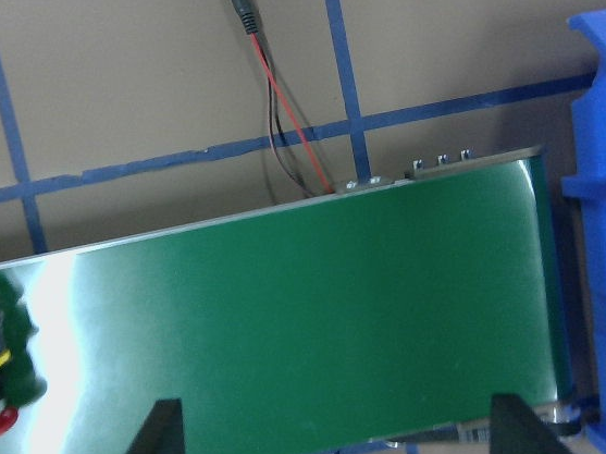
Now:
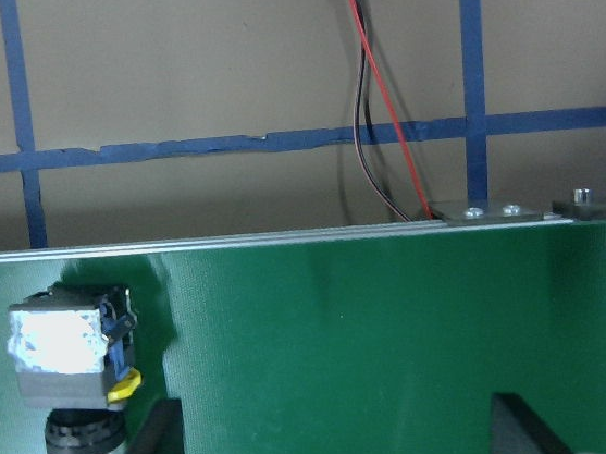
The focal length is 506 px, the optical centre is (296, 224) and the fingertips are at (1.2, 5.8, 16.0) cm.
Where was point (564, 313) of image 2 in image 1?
[413, 243]
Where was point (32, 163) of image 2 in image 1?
[29, 191]
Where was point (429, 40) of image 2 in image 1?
[315, 69]
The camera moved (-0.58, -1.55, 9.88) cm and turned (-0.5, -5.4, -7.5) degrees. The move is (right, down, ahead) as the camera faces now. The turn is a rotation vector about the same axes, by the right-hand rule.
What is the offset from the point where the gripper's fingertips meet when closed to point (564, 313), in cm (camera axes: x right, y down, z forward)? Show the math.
In image 1: (413, 243)
Lens distortion: small
Corrected for the turn = (413, 243) rotated by (0.5, 5.4, 7.5) degrees = (461, 258)
Shift in x = 461 − 564 = -103 px
Pixels from centre = 461 − 296 = 165 px
Depth = (focal length × move right − pixels from centre × move ahead) / shift = (506 × (-0.58) − 165 × 9.88) / (-103) = (-293.48 − 1630.2) / (-103) = -1923.68 / (-103) = 18.7 cm
Right of the camera = (x − centre x) × depth / focal length = (564 − 296) × 18.7 / 506 = 9.9 cm
Down from the camera = (y − centre y) × depth / focal length = (313 − 224) × 18.7 / 506 = 3.3 cm
From the fingertips = (right, down, depth) − fingertips = (9.9, 3.3, 18.7) − (1.2, 5.8, 16.0) = (8.7, -2.5, 2.7) cm
Between the fingers? no
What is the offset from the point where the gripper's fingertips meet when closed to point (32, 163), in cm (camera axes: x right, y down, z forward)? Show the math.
In image 1: (29, 191)
Lens distortion: small
Corrected for the turn = (29, 191) rotated by (0.5, 5.4, 7.5) degrees = (93, 158)
Shift in x = 93 − 32 = 61 px
Pixels from centre = 93 − 296 = -203 px
Depth = (focal length × move right − pixels from centre × move ahead) / shift = (506 × (-0.58) − (-203) × 9.88) / 61 = (-293.48 − (-2005.64)) / 61 = 1712.16 / 61 = 28.1 cm
Right of the camera = (x − centre x) × depth / focal length = (32 − 296) × 28.1 / 506 = -14.7 cm
Down from the camera = (y − centre y) × depth / focal length = (163 − 224) × 28.1 / 506 = -3.4 cm
From the fingertips = (right, down, depth) − fingertips = (-14.7, -3.4, 28.1) − (1.2, 5.8, 16.0) = (-15.9, -9.2, 12.1) cm
Between the fingers? no
